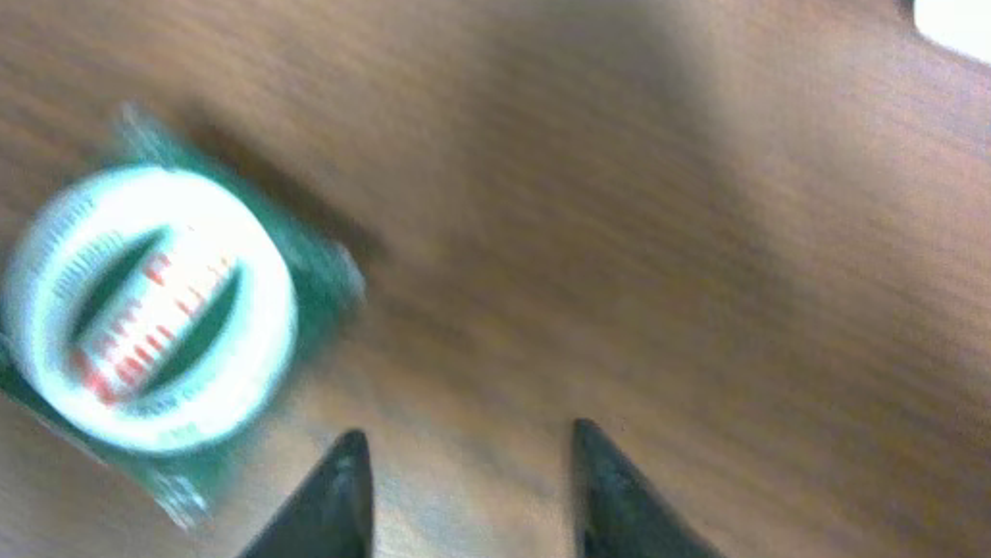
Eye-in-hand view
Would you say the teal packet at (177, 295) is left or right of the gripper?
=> left
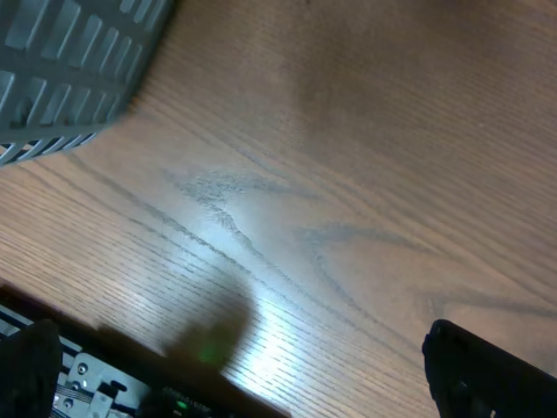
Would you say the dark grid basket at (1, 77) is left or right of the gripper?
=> left
